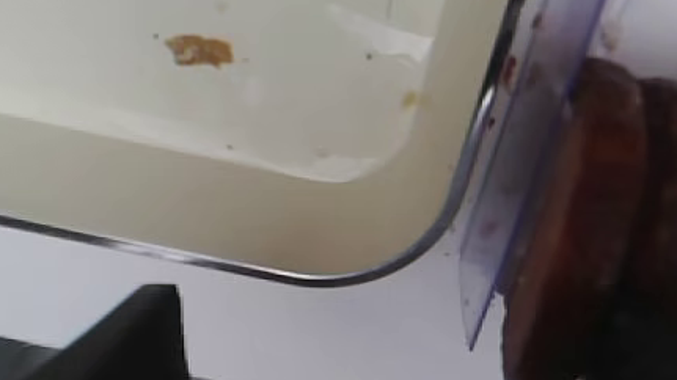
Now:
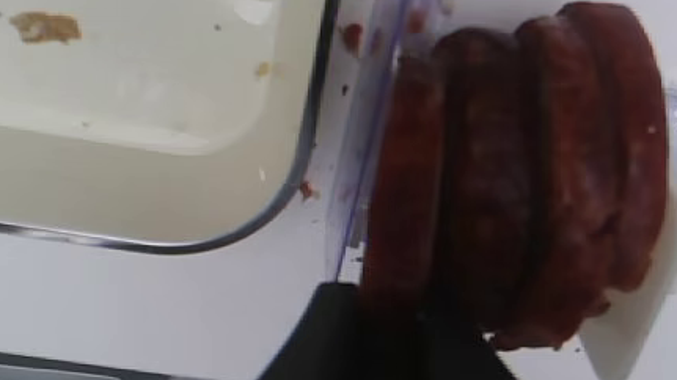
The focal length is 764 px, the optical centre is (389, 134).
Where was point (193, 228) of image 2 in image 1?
[335, 260]
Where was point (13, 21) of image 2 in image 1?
[168, 43]
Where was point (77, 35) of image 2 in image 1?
[230, 59]
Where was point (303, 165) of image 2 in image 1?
[455, 205]
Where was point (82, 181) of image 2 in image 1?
[225, 205]
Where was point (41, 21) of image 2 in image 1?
[196, 44]
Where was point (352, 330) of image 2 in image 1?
on the gripper
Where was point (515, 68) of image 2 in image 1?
out of view
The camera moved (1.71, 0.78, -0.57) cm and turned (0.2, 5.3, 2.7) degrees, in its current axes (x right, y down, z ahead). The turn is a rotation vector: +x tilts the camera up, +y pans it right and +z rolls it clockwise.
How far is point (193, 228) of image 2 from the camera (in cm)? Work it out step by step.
Same point in image 1: (335, 260)
Lens distortion: small
Without the rotation = (335, 260) rotated by (-0.2, -5.3, -2.7) degrees = (269, 268)
Parallax in x = 269 − 193 = 76 px
Pixels from centre = 269 − 389 = -120 px
Depth = (focal length × move right − pixels from centre × move ahead) / parallax = (764 × 1.71 − (-120) × (-0.57)) / 76 = (1306.44 − 68.4) / 76 = 1238.04 / 76 = 16.3 cm
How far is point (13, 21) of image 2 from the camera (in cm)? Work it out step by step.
Same point in image 1: (168, 43)
Lens distortion: small
Without the rotation = (168, 43) rotated by (-0.2, -5.3, -2.7) degrees = (85, 55)
Parallax in x = 85 − 13 = 72 px
Pixels from centre = 85 − 389 = -304 px
Depth = (focal length × move right − pixels from centre × move ahead) / parallax = (764 × 1.71 − (-304) × (-0.57)) / 72 = (1306.44 − 173.28) / 72 = 1133.16 / 72 = 15.7 cm
